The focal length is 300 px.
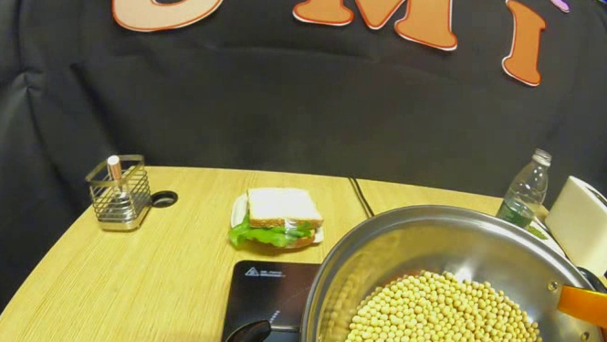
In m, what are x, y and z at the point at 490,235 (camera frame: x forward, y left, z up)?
(0.227, -0.178, -0.057)

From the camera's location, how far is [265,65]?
0.54m

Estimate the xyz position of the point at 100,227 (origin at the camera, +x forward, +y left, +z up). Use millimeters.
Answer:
(369, 317, -85)

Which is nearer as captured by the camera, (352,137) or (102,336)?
(102,336)

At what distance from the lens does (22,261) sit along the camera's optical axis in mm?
479

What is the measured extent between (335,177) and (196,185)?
0.967 feet

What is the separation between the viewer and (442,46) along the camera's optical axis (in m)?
0.52

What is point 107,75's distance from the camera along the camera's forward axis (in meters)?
0.52

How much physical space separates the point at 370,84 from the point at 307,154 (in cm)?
21.6

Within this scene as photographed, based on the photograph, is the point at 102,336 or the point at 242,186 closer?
the point at 102,336

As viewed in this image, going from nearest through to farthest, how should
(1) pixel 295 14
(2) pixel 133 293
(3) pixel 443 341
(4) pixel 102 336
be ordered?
(3) pixel 443 341
(4) pixel 102 336
(2) pixel 133 293
(1) pixel 295 14

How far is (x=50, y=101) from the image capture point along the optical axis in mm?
538

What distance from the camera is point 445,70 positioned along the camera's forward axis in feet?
1.78

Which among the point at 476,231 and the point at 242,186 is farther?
the point at 242,186

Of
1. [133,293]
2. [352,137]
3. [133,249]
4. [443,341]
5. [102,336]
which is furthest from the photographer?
[352,137]

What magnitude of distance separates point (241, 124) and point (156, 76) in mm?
223

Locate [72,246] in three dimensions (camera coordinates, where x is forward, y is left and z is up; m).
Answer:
(0.323, 0.346, -0.110)

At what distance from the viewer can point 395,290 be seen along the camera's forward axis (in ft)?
0.67

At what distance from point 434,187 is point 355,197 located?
0.25 metres

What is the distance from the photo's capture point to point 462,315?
18.1 cm

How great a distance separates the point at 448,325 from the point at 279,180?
47.1 centimetres

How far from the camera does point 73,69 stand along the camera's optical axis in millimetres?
508

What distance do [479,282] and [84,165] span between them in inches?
34.26
